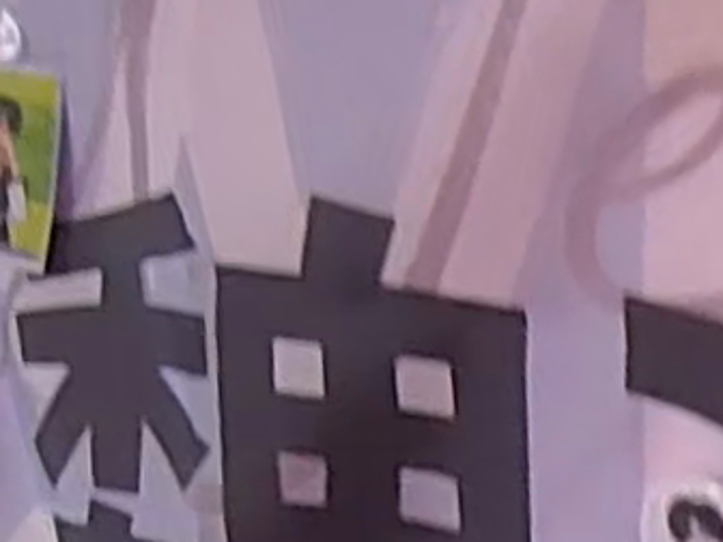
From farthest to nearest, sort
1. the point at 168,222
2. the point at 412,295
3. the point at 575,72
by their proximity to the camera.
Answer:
the point at 168,222, the point at 412,295, the point at 575,72

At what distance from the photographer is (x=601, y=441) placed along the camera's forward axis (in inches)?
19.91

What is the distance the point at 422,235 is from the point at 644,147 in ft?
0.283

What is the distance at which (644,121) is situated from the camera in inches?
18.45

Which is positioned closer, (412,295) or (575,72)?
(575,72)

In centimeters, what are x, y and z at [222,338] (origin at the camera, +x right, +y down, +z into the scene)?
(-5.4, 2.6, 58.0)

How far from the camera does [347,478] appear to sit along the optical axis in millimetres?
567

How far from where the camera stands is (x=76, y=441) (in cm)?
65.7

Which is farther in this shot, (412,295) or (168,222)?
(168,222)

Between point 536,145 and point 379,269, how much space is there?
0.250ft

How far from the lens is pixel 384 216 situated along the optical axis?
1.714ft

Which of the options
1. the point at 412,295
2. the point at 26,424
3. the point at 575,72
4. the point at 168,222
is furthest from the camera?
the point at 26,424

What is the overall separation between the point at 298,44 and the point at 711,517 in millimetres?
218

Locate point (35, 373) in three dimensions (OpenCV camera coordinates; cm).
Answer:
(-14.7, 4.6, 66.5)

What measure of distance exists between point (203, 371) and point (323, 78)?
0.127 m

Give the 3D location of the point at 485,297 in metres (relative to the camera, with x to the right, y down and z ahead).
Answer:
(0.042, 0.009, 0.518)

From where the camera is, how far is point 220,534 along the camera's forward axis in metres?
0.605

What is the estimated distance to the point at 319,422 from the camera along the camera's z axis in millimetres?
564

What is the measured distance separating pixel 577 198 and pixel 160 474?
0.744 ft

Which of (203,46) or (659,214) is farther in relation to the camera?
(203,46)

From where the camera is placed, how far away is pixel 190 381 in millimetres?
593

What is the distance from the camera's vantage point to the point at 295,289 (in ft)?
1.827

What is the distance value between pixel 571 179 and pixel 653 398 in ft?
0.246
